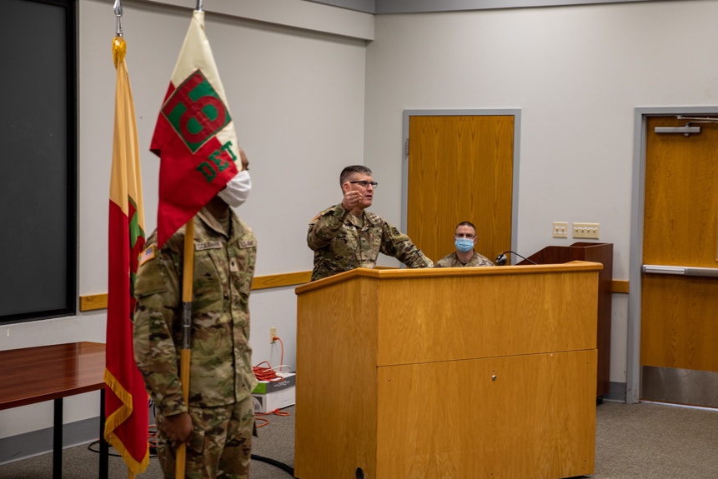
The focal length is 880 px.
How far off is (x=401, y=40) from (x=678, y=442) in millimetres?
3689

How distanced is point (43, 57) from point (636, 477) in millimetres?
3963

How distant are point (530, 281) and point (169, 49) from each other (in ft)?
9.27

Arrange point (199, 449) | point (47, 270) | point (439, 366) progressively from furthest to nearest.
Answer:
point (47, 270) > point (439, 366) > point (199, 449)

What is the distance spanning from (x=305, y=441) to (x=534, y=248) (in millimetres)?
2916

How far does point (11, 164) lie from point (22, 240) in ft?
1.38

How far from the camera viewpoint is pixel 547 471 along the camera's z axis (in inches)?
174

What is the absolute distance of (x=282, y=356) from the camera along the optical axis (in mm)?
6565

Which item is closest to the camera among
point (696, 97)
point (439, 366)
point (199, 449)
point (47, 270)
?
point (199, 449)

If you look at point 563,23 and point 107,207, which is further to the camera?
point 563,23

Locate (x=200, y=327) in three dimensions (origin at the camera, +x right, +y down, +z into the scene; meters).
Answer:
(-0.50, 0.28, 2.81)

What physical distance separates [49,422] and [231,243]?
2.70 m

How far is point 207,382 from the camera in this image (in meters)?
2.80

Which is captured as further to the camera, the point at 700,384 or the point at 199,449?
the point at 700,384

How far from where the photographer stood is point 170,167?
277 centimetres

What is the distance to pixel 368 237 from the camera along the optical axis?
16.2ft

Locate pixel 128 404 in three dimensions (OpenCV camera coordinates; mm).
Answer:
(-956, 684, 3649)

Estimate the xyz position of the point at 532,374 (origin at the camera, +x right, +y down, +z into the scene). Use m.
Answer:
(0.86, 0.67, 4.36)

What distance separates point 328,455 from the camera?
14.1ft

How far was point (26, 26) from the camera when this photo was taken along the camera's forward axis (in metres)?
4.87

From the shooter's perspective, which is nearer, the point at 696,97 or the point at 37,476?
the point at 37,476

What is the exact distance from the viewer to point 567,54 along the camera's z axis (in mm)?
6545

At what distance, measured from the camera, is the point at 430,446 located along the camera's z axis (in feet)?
13.6
